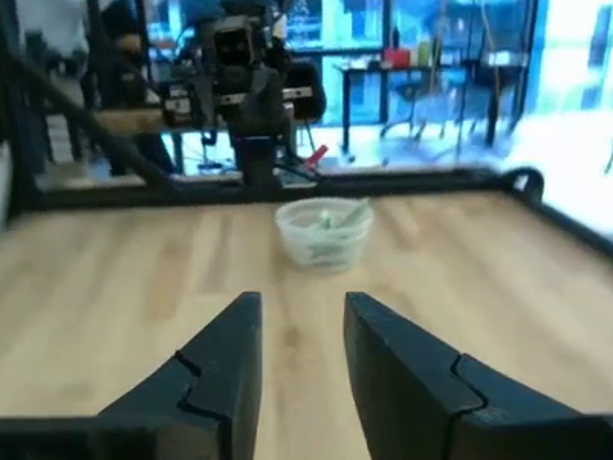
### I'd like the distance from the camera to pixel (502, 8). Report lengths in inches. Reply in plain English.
Pixel (502, 8) appears at a camera distance of 168.8 inches.

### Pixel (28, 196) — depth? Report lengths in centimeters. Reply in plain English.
The range from the camera to pixel (28, 196) is 71.8 centimeters.

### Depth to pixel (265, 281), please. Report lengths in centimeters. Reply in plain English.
Seen from the camera, pixel (265, 281) lies at a depth of 51.3 centimeters.

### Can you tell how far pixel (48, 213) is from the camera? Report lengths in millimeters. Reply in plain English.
From the viewpoint of this photo, pixel (48, 213) is 730 millimeters away.

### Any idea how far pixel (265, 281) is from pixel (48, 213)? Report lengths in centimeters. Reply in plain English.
In the real scene, pixel (265, 281) and pixel (48, 213) are separated by 42.2 centimeters, point to point.

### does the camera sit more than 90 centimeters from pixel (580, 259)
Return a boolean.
false

